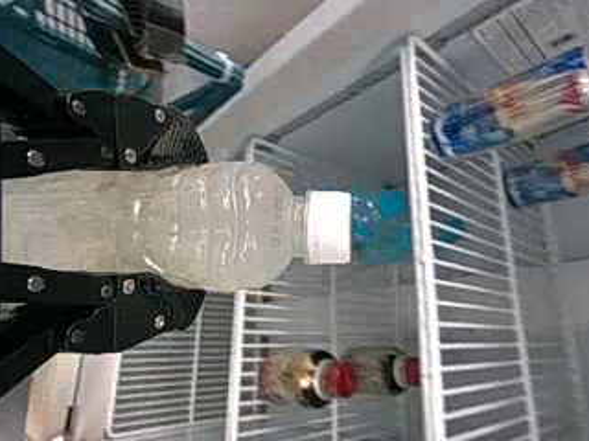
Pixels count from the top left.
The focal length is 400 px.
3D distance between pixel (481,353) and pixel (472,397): 6.6 centimeters
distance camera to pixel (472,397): 57.1 centimeters
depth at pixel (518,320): 39.2 centimeters
